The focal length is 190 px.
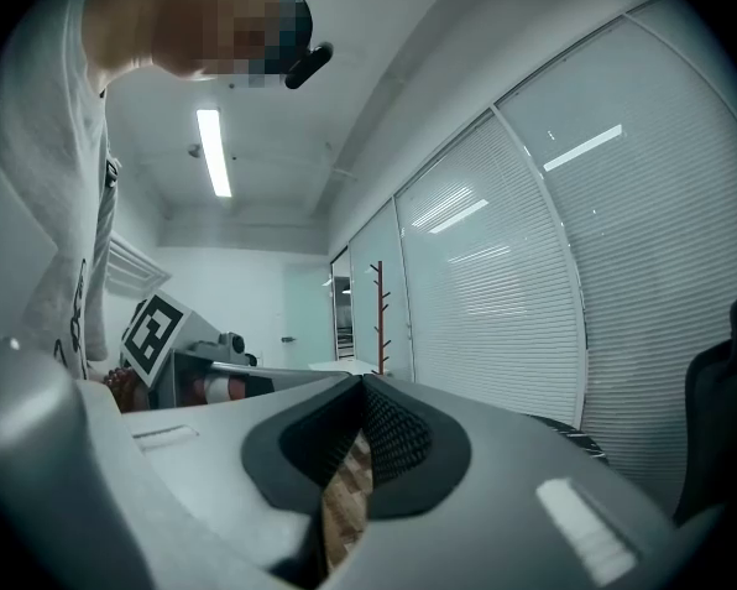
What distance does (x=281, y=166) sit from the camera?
222.5 centimetres

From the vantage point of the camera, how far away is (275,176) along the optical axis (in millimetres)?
2377

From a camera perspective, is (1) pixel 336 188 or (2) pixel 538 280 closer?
(2) pixel 538 280

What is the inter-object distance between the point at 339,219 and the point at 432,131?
2.01m

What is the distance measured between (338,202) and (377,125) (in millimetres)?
1401

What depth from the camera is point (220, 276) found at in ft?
8.52

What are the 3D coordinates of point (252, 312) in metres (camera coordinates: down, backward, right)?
(0.294, -2.758, -1.879)

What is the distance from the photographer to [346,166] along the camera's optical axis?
2477 millimetres

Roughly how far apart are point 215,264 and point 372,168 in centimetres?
285.2

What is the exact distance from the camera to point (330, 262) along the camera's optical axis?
3.38 m

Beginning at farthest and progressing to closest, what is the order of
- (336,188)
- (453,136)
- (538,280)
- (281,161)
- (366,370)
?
(336,188) → (281,161) → (366,370) → (453,136) → (538,280)

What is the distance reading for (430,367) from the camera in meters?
1.30

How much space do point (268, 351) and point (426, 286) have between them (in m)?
2.67

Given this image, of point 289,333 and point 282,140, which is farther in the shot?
point 289,333

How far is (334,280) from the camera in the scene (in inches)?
133.52

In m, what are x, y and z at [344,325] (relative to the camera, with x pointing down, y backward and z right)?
(0.565, -3.364, -0.439)

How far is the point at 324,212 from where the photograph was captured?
11.363 ft

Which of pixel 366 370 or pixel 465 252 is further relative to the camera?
pixel 366 370

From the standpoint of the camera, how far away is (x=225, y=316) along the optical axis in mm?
2571

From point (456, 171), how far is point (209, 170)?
2.33 metres

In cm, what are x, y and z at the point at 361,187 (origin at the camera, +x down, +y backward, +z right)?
(-141.2, -223.4, -9.0)

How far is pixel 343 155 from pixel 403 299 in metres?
2.27

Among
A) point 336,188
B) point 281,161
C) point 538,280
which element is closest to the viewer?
point 538,280
